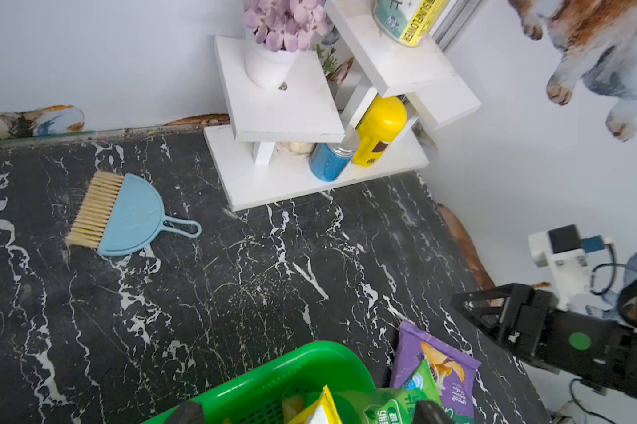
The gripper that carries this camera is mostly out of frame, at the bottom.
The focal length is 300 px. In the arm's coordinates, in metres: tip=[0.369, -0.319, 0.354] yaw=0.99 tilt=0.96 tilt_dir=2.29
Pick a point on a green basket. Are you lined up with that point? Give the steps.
Green basket: at (245, 400)
Spot straight below the gripper: (223, 404)
Gap right in the image ~ 0.027 m
Gap up in the image ~ 0.004 m
Image right, in the arm's axes = (cos(yaw), sin(yaw)) = (cos(0.99), sin(0.99)) = (0.549, 0.836)
Image up, in the arm's axes = (-sin(yaw), cos(yaw)) = (-0.836, 0.549)
Move = gap right * image right + gap up * image up = 0.027 * (0.549, 0.836) + 0.004 * (-0.836, 0.549) = (0.011, 0.025) m
New position = tip + move = (0.369, -0.319) + (0.011, 0.025) = (0.380, -0.294) m
Length of the move = sqrt(0.011**2 + 0.025**2) = 0.027 m
Lined up (within 0.02 m)? 0.027 >= 0.02, so no
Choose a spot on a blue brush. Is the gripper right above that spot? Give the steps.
Blue brush: at (120, 218)
Spot straight below the gripper: (223, 404)
Gap right in the image ~ -0.157 m
Gap up in the image ~ 0.219 m
Image right, in the arm's axes = (cos(yaw), sin(yaw)) = (cos(0.99), sin(0.99)) = (0.549, 0.836)
Image up, in the arm's axes = (-sin(yaw), cos(yaw)) = (-0.836, 0.549)
Move = gap right * image right + gap up * image up = -0.157 * (0.549, 0.836) + 0.219 * (-0.836, 0.549) = (-0.269, -0.011) m
New position = tip + move = (0.369, -0.319) + (-0.269, -0.011) = (0.100, -0.330) m
Length of the move = sqrt((-0.269)**2 + (-0.011)**2) = 0.269 m
Lined up (within 0.02 m)? 0.269 >= 0.02, so no
